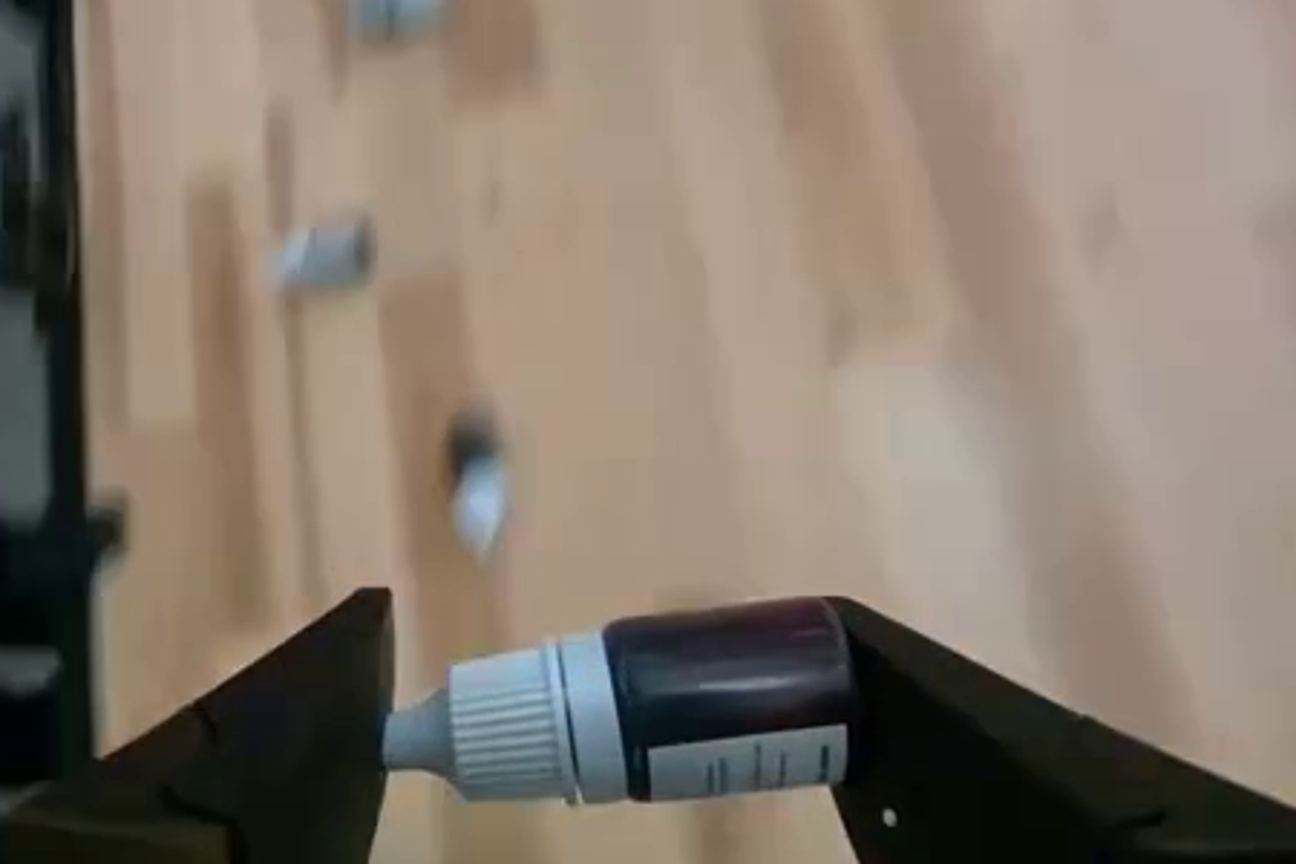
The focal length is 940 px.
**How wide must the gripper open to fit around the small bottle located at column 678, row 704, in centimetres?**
1.6 centimetres.

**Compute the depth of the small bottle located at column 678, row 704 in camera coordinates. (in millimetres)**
87 millimetres.

